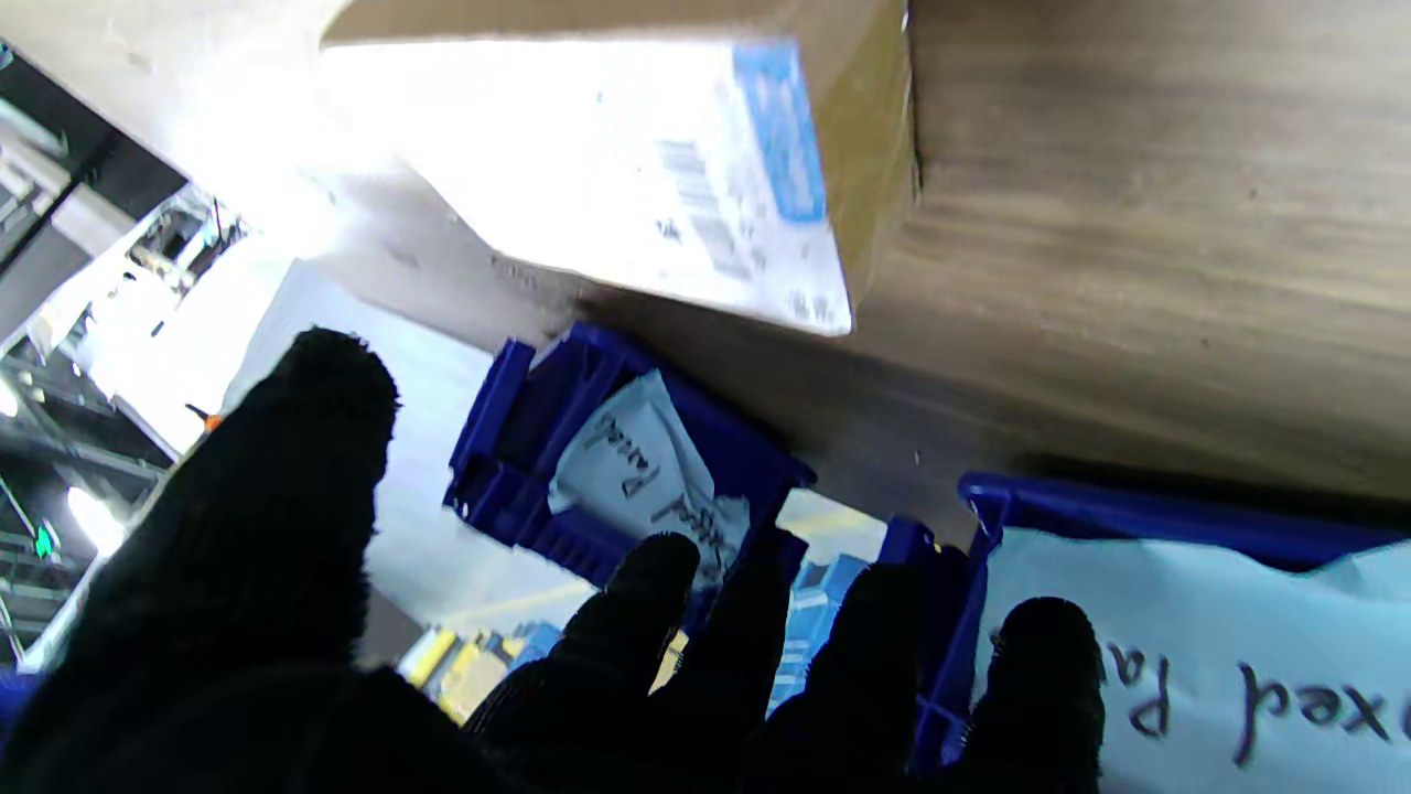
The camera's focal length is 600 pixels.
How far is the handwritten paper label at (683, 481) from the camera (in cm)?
38.8
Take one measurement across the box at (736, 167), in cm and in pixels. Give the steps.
True size ≈ 13.4 cm
Endpoints: (415, 167), (915, 167)
Size in the image = 915 - 415 = 500 px
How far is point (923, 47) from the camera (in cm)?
11.9
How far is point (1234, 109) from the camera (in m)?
0.101
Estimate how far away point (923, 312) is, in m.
0.197
